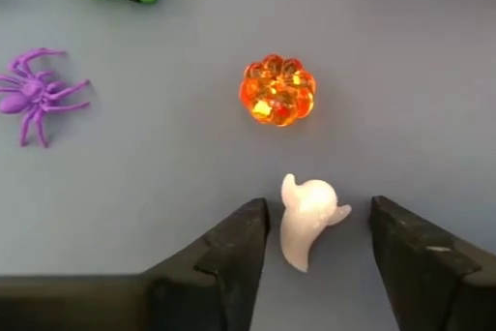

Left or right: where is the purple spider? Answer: left
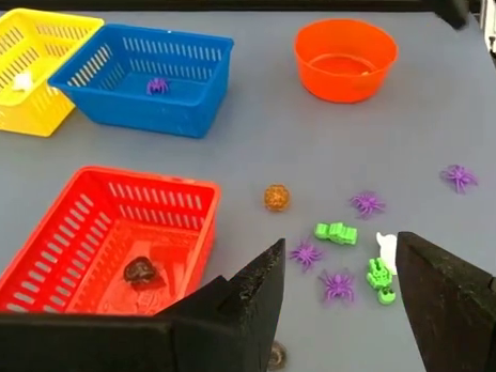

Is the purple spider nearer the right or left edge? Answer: right
